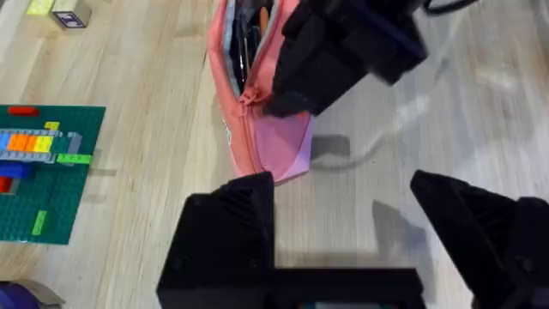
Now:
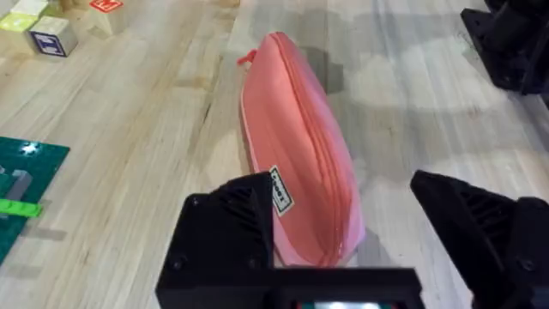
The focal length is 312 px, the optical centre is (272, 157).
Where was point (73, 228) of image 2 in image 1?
[120, 167]
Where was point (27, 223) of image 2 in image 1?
[89, 167]
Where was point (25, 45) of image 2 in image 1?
[53, 24]
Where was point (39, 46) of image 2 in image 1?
[63, 23]
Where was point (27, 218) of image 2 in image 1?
[88, 164]
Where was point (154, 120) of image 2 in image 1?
[163, 72]
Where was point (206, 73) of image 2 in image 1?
[201, 18]
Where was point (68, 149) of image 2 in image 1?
[104, 108]
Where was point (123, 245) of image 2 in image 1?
[155, 175]
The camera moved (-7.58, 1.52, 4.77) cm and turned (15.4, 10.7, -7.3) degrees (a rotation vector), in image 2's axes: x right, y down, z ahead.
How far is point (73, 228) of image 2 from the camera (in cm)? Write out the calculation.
In image 1: (120, 167)
Lens distortion: small
Corrected for the turn = (120, 167) rotated by (-15.4, -10.7, 7.3) degrees = (25, 233)
Shift in x = 25 - 73 = -48 px
Pixels from centre = 25 - 272 = -247 px
Depth = (focal length * move right - pixels from centre * move ahead) / shift = (312 * (-7.58) - (-247) * 4.77) / (-48) = (-2364.96 - (-1178.19)) / (-48) = -1186.77 / (-48) = 24.7 cm
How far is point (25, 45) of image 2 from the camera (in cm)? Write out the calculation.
In image 1: (53, 24)
Lens distortion: small
Corrected for the turn = (53, 24) rotated by (-15.4, -10.7, 7.3) degrees = (-5, 71)
Shift in x = -5 - 25 = -30 px
Pixels from centre = -5 - 272 = -277 px
Depth = (focal length * move right - pixels from centre * move ahead) / shift = (312 * (-7.58) - (-277) * 4.77) / (-30) = (-2364.96 - (-1321.29)) / (-30) = -1043.67 / (-30) = 34.8 cm
